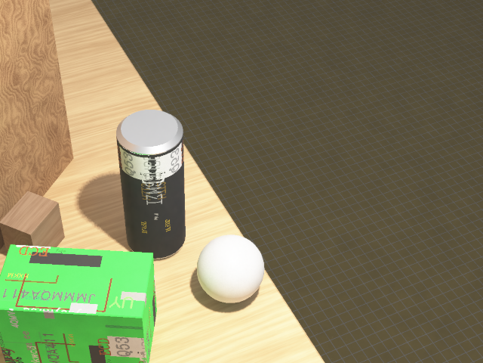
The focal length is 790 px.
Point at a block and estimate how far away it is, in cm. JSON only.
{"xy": [33, 222], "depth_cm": 67.2}
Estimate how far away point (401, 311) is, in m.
1.804
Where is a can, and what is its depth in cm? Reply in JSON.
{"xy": [152, 181], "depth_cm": 63.5}
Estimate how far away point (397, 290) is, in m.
1.846
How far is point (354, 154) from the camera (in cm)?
217.1
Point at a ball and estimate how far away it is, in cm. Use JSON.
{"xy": [230, 268], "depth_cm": 63.8}
